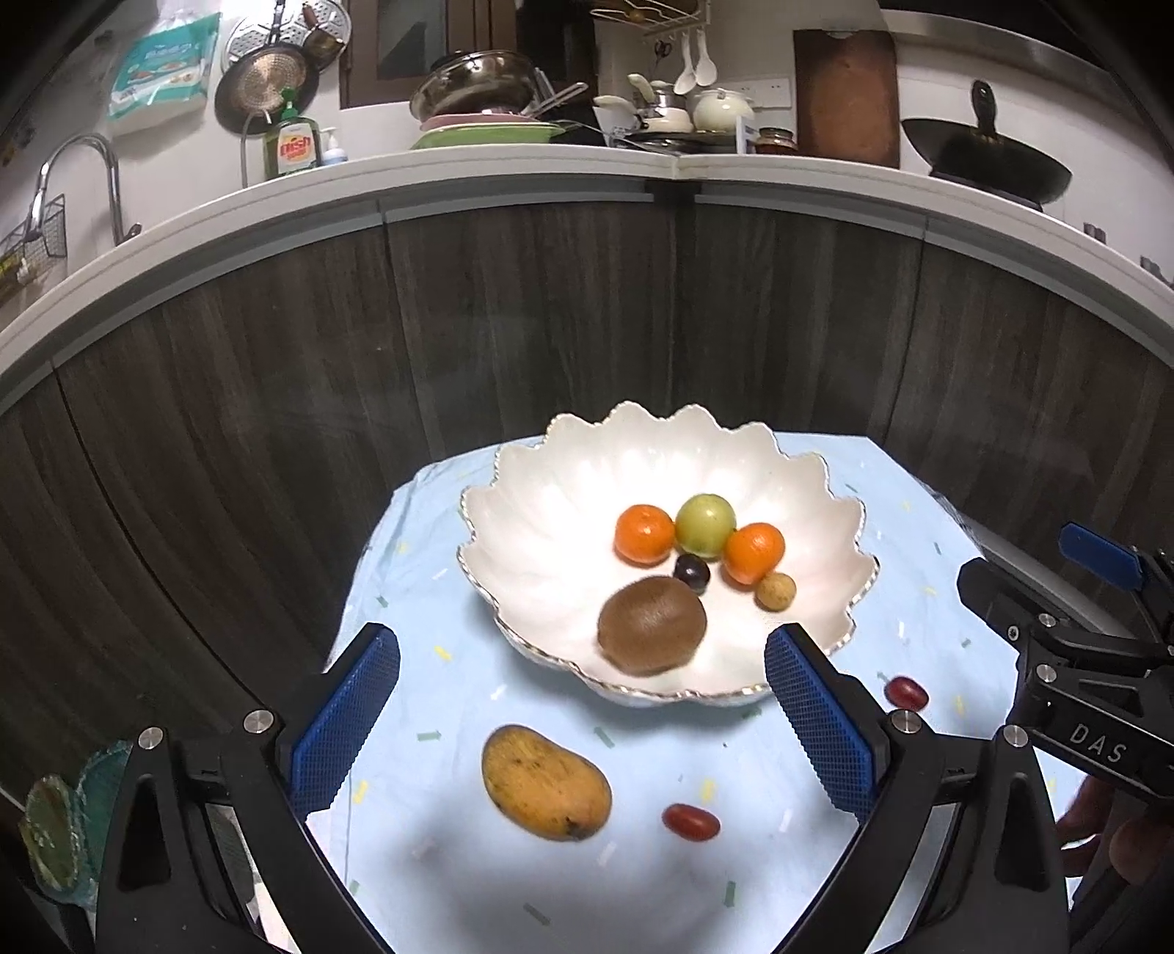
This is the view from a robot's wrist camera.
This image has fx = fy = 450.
Q1. In the real world, how wide is the bigger mandarin at column 646, row 534?
A1. 4.3 cm

Q2. Where along the depth axis is the bigger mandarin at column 646, row 534, counting from the camera?
A2. 31.7 cm

Q3. how far away is the white scalloped bowl from the camera in this shot
A3. 33.7 cm

